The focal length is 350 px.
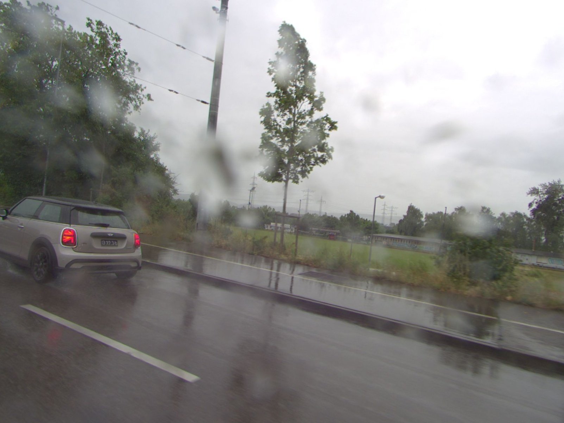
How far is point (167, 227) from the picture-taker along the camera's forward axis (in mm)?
16625

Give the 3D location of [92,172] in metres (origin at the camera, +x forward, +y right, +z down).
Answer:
(21.45, -11.49, -2.29)

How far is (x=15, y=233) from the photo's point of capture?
20.9ft

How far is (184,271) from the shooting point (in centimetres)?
842

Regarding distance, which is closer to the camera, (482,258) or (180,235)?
(482,258)

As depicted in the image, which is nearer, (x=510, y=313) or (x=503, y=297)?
(x=510, y=313)

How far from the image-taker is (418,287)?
962 centimetres

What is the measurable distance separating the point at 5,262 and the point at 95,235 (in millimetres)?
2449

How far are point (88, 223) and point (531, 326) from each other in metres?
8.15

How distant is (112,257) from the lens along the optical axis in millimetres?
5918

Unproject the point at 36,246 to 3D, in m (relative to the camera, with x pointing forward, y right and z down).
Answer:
(5.88, -4.10, 0.56)

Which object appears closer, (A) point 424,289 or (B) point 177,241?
(A) point 424,289

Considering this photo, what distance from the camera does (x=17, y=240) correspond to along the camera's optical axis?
6304mm

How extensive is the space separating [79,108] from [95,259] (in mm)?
17877

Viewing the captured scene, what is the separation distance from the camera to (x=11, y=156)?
75.2ft

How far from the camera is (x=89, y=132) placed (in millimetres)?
20644

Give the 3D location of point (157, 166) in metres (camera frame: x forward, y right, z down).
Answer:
(26.07, -9.18, -3.23)

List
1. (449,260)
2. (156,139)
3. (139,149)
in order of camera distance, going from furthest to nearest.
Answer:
(156,139), (139,149), (449,260)

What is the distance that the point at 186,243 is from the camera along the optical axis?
14260 mm

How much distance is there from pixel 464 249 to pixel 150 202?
15.3 meters

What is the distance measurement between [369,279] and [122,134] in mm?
19129

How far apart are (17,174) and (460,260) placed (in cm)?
2798

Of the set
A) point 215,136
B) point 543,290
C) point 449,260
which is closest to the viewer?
point 543,290
